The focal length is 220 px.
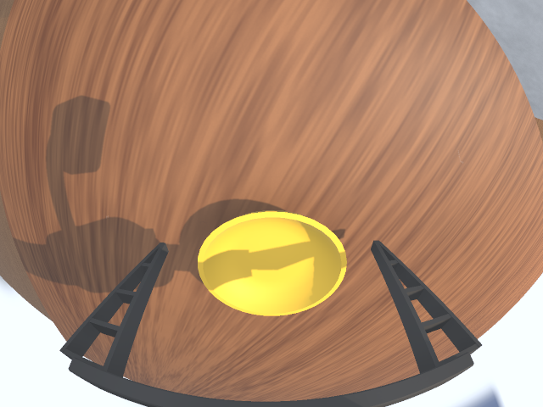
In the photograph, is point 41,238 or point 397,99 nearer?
point 397,99

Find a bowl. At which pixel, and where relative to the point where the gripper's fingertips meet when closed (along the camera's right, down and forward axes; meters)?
[271, 263], offset (0.001, 0.013, 0.022)

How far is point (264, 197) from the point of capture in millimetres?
114

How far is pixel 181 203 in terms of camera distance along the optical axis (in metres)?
0.116

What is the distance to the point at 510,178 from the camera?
10.5 cm

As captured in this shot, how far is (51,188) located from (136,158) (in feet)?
0.311

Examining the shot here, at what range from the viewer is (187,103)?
9.0 cm

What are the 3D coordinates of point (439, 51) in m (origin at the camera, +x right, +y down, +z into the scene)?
(0.086, -0.078, 0.073)

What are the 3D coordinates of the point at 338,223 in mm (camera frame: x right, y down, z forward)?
(38, 11, 122)

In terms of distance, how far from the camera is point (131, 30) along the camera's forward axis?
2.73 inches

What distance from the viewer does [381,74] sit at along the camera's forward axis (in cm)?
8.3

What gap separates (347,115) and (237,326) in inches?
7.17

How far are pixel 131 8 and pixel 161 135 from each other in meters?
0.072

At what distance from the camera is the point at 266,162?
4.13 inches

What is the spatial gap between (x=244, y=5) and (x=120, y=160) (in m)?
0.101

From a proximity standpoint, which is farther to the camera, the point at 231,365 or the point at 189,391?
the point at 189,391

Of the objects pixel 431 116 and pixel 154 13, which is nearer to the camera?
pixel 154 13

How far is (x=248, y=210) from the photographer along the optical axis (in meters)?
0.118
